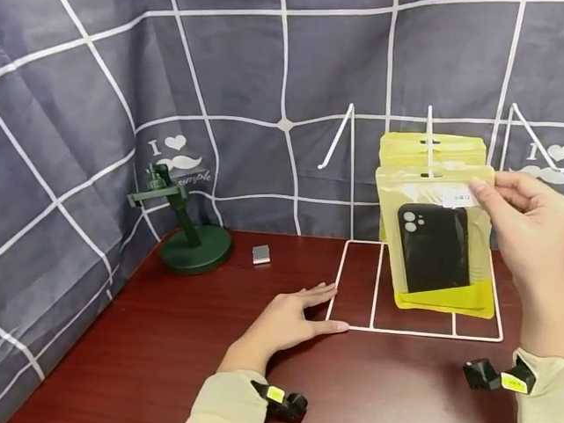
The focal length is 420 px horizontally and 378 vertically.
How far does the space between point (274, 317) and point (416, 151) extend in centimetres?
30.3

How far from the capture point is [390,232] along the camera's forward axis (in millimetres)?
467

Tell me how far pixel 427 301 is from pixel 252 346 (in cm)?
22.8

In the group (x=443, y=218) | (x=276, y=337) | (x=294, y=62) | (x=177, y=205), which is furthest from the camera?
(x=177, y=205)

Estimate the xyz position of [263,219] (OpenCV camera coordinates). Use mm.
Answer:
(-33, 17, 805)

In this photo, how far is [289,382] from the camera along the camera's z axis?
1.796 ft

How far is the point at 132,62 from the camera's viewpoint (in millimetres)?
643

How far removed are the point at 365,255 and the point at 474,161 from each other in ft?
1.079

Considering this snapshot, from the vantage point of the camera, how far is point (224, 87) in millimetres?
683

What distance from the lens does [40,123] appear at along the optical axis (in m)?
0.551

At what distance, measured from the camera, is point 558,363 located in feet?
1.011

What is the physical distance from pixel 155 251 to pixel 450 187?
58.0 cm

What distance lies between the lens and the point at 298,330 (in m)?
0.561

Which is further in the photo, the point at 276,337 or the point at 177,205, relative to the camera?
the point at 177,205

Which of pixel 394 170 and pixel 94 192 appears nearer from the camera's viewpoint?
pixel 394 170

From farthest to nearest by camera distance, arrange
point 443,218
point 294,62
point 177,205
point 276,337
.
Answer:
point 177,205, point 294,62, point 276,337, point 443,218

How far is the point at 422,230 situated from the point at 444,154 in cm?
10.3

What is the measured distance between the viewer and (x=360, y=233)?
0.764 metres

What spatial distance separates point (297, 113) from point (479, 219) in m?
0.339

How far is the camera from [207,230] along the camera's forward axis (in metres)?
0.816

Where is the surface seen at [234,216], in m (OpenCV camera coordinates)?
(-0.088, 0.011, 0.828)

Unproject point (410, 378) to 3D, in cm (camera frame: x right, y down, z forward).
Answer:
(16.6, 24.2, 51.2)

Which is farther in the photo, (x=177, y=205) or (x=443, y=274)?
(x=177, y=205)
